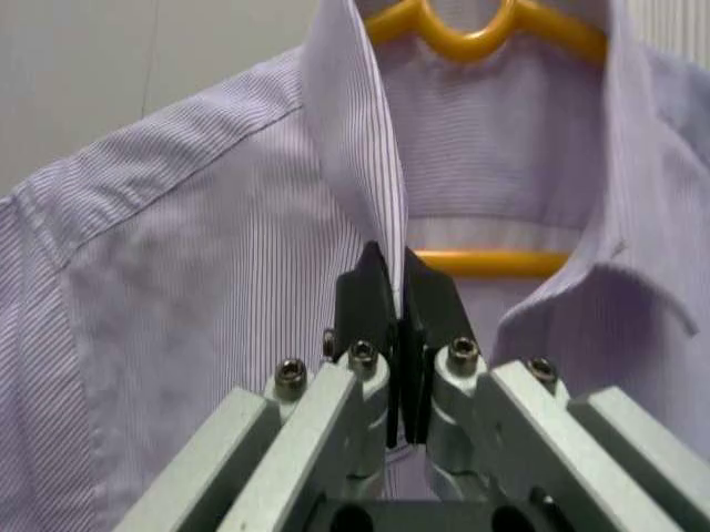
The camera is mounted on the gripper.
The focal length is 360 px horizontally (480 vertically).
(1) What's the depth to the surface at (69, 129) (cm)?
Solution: 47.8 centimeters.
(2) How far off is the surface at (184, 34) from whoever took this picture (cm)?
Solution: 57.4 centimeters.
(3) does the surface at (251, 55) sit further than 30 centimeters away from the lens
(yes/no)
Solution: Yes.
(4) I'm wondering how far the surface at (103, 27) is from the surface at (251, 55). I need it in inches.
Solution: 8.7 inches.
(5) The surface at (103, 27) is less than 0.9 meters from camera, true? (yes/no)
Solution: Yes.
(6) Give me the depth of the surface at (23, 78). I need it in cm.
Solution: 45.3 centimeters.
